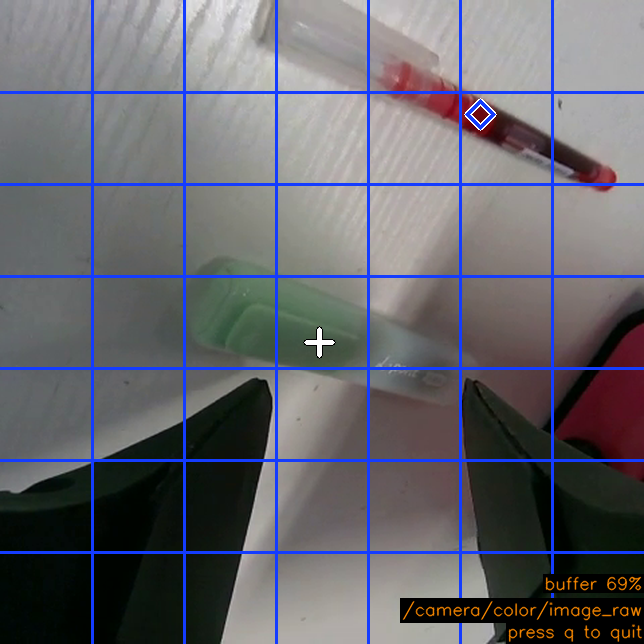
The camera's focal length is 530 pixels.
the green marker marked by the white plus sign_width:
2.2 cm
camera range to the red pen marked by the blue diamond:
14.3 cm
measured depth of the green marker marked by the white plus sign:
14.9 cm
